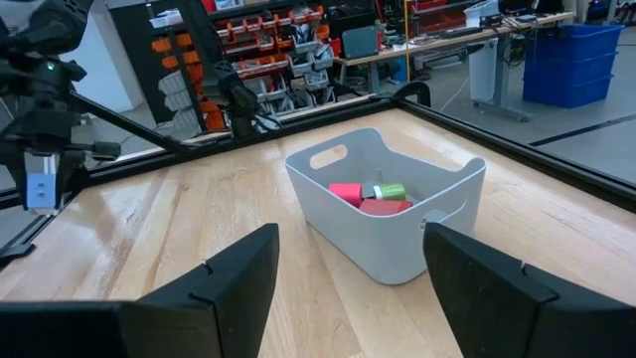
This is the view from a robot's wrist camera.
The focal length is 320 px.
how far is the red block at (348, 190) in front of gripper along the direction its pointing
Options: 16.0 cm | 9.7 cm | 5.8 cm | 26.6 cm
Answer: 26.6 cm
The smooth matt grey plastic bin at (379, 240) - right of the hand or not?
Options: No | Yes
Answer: Yes
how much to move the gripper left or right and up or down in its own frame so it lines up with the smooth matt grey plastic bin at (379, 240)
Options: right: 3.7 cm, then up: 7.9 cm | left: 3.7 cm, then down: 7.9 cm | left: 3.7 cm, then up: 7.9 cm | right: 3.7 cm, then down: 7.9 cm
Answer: right: 3.7 cm, then down: 7.9 cm
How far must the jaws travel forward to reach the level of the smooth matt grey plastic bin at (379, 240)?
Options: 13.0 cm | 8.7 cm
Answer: 13.0 cm
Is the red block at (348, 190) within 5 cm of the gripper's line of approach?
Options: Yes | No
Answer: No
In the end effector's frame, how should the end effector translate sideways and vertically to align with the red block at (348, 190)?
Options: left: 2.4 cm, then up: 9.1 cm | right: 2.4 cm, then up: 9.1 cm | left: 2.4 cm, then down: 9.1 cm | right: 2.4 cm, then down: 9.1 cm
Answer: right: 2.4 cm, then down: 9.1 cm
